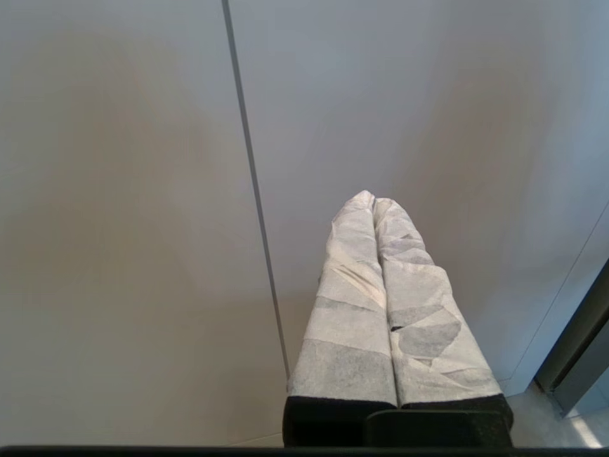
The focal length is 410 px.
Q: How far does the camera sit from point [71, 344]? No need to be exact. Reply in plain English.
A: The distance between the lens and point [71, 344] is 51 centimeters.
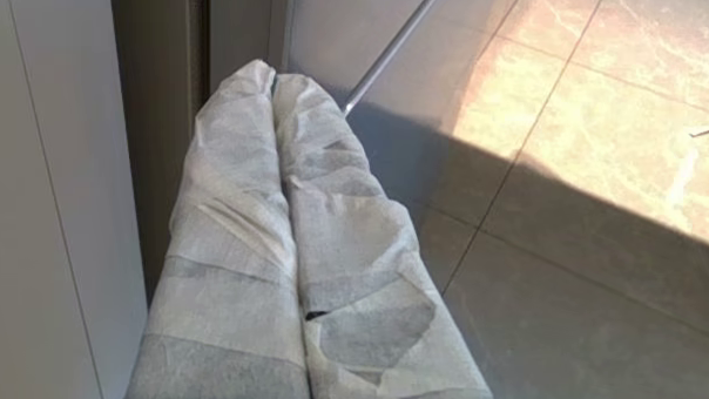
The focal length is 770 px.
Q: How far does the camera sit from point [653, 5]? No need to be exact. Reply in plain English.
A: The distance between the lens and point [653, 5] is 196 centimeters.
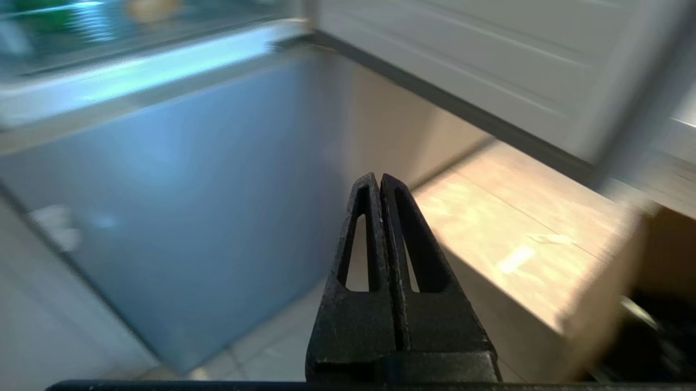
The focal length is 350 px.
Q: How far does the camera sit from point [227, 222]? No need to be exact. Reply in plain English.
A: The distance between the lens and point [227, 222] is 75 centimeters.
